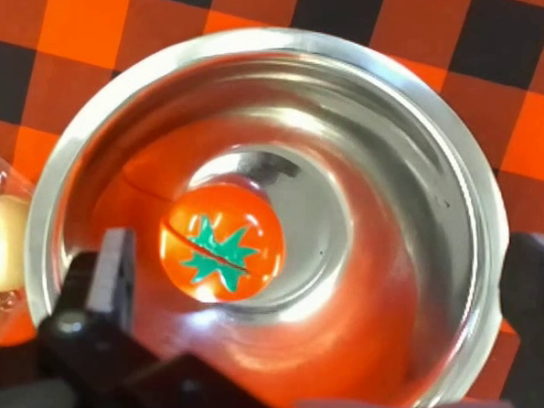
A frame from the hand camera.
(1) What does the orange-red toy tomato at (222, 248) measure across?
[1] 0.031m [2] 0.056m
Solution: 2
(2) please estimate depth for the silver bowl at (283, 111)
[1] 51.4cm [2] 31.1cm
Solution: 2
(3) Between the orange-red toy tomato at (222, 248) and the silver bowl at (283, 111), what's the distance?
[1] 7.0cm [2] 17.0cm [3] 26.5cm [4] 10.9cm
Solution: 1
